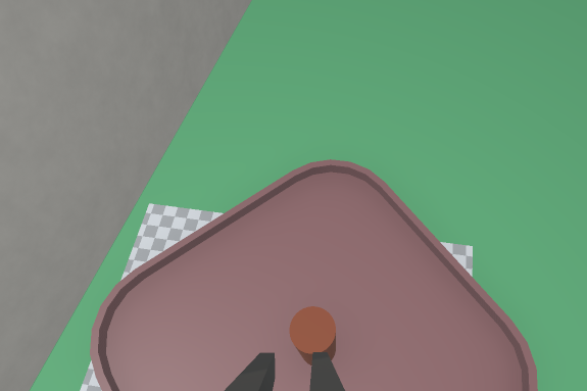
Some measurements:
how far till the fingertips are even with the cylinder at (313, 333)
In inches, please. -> Roughly 4.1 inches.
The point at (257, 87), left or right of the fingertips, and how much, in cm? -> Best guess: 5.8 centimeters left.
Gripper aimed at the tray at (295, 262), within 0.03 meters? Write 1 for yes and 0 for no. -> 1
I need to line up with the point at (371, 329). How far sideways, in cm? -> Should be 4.9 centimeters right.
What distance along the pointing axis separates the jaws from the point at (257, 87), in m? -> 0.310 meters along the approach axis.
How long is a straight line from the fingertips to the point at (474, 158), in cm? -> I estimate 31.7 centimeters.
